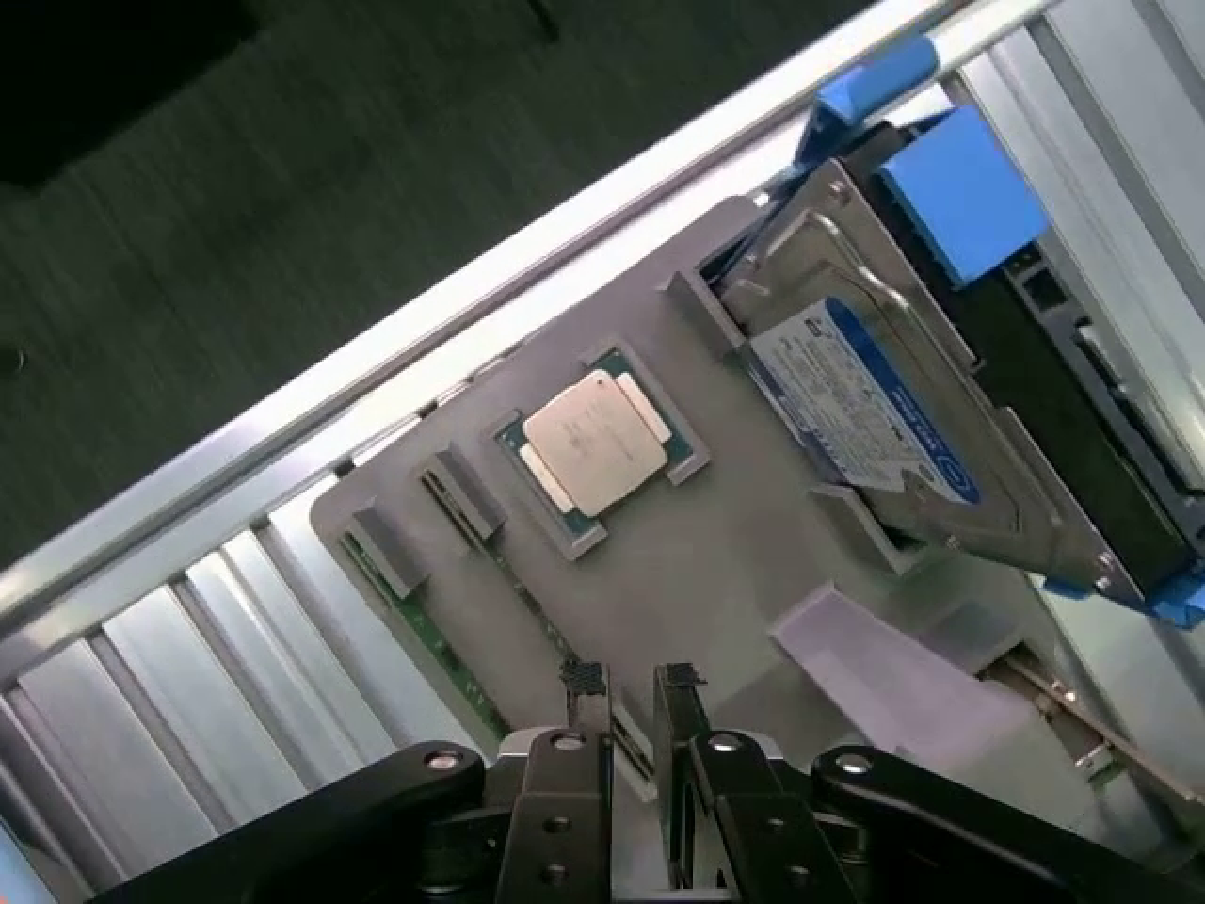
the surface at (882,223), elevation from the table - 6.1 inches
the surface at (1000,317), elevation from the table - 6.2 inches
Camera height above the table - 11.4 inches
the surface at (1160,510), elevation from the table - 6.1 inches
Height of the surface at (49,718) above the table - 0.0 inches
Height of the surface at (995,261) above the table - 6.3 inches
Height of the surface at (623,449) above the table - 0.9 inches
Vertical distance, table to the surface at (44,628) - 0.0 inches
